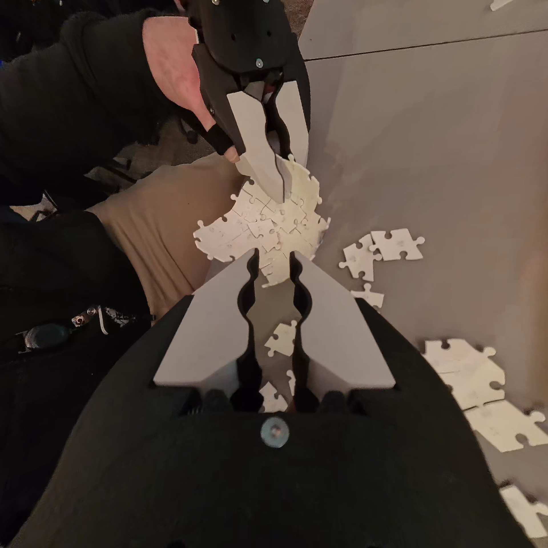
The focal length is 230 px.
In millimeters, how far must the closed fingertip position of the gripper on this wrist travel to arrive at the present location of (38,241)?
291

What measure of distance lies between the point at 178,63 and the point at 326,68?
0.497 ft

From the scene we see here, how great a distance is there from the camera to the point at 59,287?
0.819ft

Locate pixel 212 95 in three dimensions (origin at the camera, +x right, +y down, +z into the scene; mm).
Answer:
(-45, -132, 170)

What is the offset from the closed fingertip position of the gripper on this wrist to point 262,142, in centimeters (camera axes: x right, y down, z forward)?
(-1.1, -9.5, 3.9)

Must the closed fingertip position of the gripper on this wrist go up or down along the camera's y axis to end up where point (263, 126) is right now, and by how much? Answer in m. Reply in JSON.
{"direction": "up", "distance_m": 0.107}

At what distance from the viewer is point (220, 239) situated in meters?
0.227

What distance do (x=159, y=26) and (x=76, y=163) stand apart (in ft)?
0.690

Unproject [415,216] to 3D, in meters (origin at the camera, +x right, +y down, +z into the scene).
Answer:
(0.114, -0.046, 0.185)

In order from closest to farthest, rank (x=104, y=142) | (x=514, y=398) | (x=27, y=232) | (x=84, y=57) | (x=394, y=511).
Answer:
(x=394, y=511) < (x=514, y=398) < (x=84, y=57) < (x=27, y=232) < (x=104, y=142)

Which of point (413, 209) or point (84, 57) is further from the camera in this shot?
point (84, 57)

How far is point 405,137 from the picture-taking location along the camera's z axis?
19.9 cm

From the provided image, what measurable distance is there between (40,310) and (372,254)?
12.60 inches

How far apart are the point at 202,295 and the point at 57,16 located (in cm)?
149.4

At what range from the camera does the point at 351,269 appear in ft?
0.653

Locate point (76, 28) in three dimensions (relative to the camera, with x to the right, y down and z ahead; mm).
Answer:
(-187, -232, 217)

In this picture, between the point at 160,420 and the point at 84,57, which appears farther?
the point at 84,57

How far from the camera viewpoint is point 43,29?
0.899 metres

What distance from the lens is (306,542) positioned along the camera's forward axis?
37mm

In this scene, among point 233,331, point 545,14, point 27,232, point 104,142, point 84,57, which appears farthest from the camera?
point 104,142

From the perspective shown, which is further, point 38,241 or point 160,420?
point 38,241

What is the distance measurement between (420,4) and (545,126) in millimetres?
178

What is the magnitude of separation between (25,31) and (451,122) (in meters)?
1.571

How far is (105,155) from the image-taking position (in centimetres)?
31.0

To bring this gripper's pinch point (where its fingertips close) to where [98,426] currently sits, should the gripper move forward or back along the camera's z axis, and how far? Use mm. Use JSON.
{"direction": "back", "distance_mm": 99}

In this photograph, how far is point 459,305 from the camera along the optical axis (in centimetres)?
16.3

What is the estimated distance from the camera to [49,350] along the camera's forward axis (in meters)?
0.218
